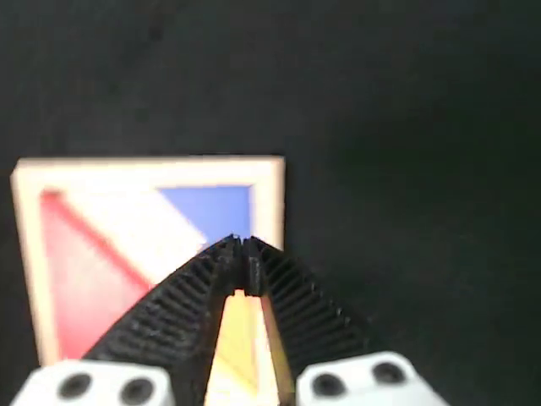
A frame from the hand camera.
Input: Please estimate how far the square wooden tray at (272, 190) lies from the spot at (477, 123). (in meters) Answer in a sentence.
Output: The estimated distance from the spot at (477, 123) to the square wooden tray at (272, 190) is 0.090 meters.
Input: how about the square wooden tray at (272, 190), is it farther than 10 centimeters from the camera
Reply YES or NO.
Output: YES
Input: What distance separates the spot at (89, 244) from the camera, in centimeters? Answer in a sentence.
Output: Along the camera's viewing axis, the spot at (89, 244) is 18.6 centimeters out.
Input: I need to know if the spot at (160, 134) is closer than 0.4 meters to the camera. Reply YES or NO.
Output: YES
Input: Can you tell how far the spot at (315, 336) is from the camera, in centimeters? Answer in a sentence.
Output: From the lens, the spot at (315, 336) is about 8.9 centimeters away.
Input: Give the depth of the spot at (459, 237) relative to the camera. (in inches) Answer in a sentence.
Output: Relative to the camera, the spot at (459, 237) sits at a depth of 6.8 inches.
